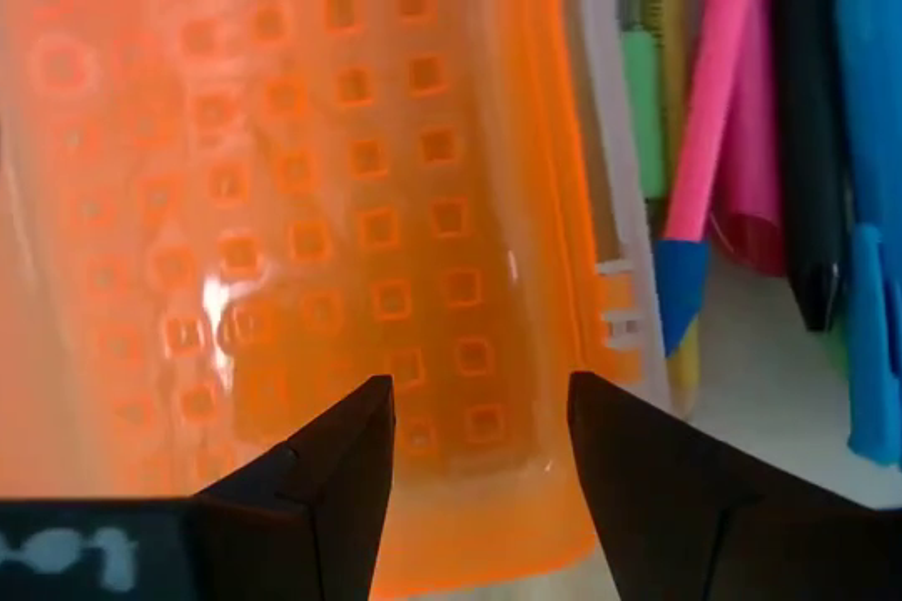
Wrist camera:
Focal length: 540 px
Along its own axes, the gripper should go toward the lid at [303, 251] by 4.4 cm left and 2.2 cm up.
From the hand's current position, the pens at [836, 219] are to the right.
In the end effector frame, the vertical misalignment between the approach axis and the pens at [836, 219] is 3.4 cm up.
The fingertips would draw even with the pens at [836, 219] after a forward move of 1.4 cm.
